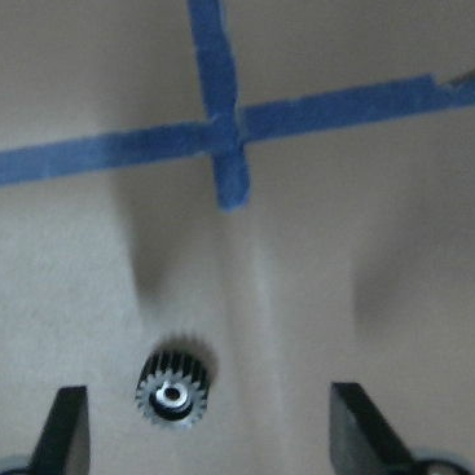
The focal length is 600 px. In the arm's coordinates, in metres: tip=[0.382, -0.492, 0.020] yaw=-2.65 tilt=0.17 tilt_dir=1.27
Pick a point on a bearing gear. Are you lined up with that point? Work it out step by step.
Bearing gear: at (172, 383)
Where the gripper would land: (212, 370)
Gap right in the picture ≈ -0.011 m
Gap up in the picture ≈ -0.002 m
Picture right, in the arm's axes = (cos(yaw), sin(yaw)) = (cos(-2.65), sin(-2.65)) = (-0.882, -0.472)
Picture up, in the arm's axes = (-sin(yaw), cos(yaw)) = (0.472, -0.882)
Move = gap right × picture right + gap up × picture up = -0.011 × (-0.882, -0.472) + (-0.002) × (0.472, -0.882) = (0.009, 0.007) m
New position = tip + move = (0.382, -0.492) + (0.009, 0.007) = (0.391, -0.485) m
Distance to move = √(0.009² + 0.007²) = 0.011 m
Lined up (within 0.02 m)? 0.011 < 0.02, so yes
